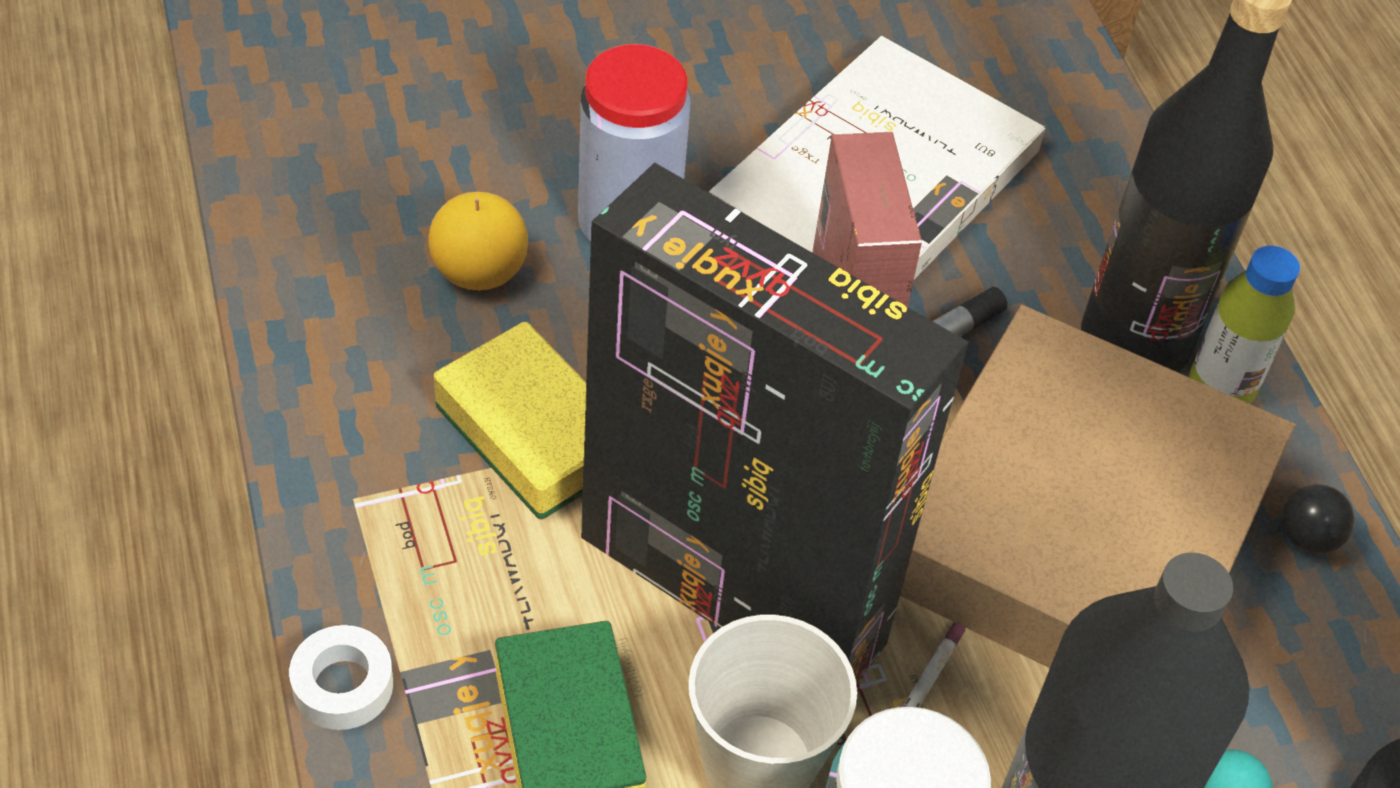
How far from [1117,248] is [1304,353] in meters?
1.019

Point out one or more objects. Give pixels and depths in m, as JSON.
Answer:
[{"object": "battery", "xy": [974, 312], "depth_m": 1.329}, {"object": "box", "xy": [1080, 484], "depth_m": 1.205}]

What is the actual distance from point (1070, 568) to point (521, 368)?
35.8cm

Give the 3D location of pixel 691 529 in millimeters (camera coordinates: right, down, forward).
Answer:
(-5, 76, 1131)

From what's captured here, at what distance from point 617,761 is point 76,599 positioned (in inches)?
38.96

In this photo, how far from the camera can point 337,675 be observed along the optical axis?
1153mm

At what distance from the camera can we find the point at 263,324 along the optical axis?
4.286 feet

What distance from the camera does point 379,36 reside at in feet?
4.853

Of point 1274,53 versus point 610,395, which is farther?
point 1274,53

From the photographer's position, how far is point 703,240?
99.2cm

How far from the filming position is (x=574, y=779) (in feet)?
3.547

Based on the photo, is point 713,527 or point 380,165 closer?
point 713,527

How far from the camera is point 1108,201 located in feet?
4.673

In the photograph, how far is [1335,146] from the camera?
2.405m

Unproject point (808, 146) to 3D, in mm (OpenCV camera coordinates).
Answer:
(76, -173, 1404)

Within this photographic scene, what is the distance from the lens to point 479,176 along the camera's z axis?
1.399 metres

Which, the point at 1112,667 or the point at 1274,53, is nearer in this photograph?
the point at 1112,667

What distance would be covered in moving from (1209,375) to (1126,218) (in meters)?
0.130
